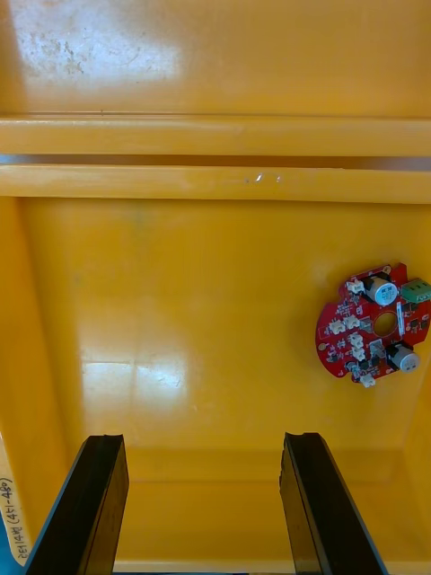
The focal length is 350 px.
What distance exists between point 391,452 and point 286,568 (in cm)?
13.3

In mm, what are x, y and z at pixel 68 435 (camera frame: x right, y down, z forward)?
(-121, 137, 307)

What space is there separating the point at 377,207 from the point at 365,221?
11 mm

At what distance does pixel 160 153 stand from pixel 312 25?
0.121 meters

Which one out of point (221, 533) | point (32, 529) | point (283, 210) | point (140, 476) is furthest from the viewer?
point (140, 476)

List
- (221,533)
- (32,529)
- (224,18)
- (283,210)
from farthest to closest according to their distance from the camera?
(221,533), (32,529), (283,210), (224,18)

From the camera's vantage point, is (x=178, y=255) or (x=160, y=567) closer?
(x=178, y=255)

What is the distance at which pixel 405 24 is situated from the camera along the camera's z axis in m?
0.194

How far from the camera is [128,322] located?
264 millimetres

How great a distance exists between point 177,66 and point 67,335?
19.9cm

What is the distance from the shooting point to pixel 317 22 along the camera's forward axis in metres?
0.194

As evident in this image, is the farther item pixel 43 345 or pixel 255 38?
pixel 43 345

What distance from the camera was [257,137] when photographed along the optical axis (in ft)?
0.513

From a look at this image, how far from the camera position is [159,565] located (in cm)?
27.3

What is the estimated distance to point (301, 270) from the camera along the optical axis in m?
0.248

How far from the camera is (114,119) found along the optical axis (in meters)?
0.154

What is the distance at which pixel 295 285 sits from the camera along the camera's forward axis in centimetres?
25.2

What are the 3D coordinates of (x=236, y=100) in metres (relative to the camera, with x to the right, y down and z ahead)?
(0.018, -0.106, 0.208)

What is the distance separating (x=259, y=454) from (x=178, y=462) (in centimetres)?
7.3

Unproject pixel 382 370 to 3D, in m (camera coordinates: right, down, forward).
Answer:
(0.134, 0.070, 0.268)

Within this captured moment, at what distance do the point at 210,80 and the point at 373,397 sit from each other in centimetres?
26.8

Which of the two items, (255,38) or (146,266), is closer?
(255,38)

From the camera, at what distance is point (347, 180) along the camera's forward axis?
163mm
